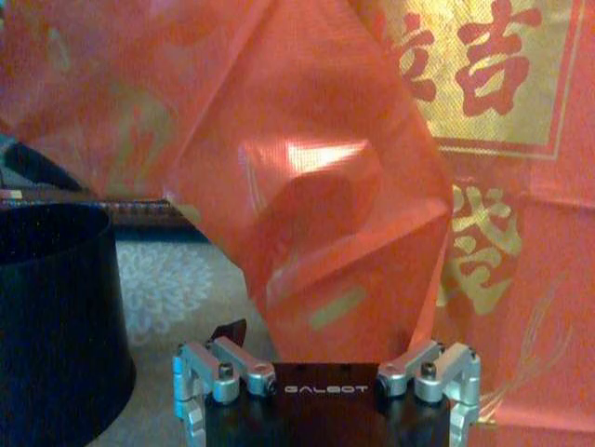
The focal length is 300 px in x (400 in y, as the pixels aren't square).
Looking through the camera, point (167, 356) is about 62.2 centimetres away.
